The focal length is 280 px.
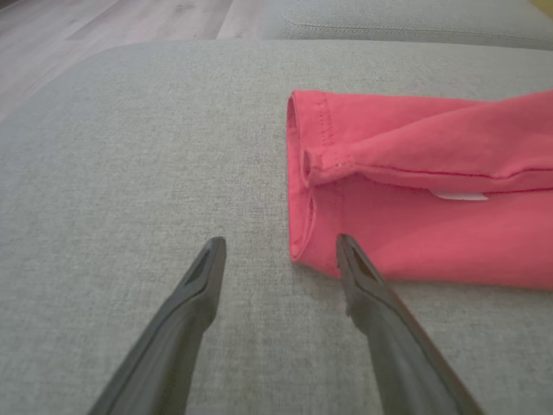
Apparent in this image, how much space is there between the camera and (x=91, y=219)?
0.473 feet

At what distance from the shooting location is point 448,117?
133 millimetres

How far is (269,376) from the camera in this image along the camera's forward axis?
0.322ft

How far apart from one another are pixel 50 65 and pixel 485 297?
1588 mm

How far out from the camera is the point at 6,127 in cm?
21.9

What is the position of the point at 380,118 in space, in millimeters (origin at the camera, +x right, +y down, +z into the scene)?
(56, -48, 152)

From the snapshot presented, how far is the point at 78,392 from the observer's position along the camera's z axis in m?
0.10

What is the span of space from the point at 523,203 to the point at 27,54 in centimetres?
180.4

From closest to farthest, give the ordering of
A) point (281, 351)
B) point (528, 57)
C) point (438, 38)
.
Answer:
1. point (281, 351)
2. point (528, 57)
3. point (438, 38)

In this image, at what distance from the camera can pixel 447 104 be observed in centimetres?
16.6

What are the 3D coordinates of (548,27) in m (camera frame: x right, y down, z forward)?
(0.484, -0.323, 0.477)

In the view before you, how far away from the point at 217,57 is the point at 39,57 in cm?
144.8

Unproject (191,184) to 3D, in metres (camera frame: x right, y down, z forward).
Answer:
(-0.047, -0.013, 0.157)

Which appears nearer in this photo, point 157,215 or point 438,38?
point 157,215

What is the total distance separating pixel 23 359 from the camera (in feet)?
0.34

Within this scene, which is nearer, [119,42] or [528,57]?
[528,57]

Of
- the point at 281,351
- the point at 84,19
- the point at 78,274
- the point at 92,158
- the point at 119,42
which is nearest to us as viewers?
the point at 281,351

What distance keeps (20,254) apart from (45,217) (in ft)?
0.07

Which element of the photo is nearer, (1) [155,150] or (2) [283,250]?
(2) [283,250]

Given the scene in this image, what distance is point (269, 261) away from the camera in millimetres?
125

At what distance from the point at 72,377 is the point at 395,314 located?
4.57 inches

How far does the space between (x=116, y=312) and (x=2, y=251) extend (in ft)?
0.25

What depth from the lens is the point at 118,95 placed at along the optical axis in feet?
0.76
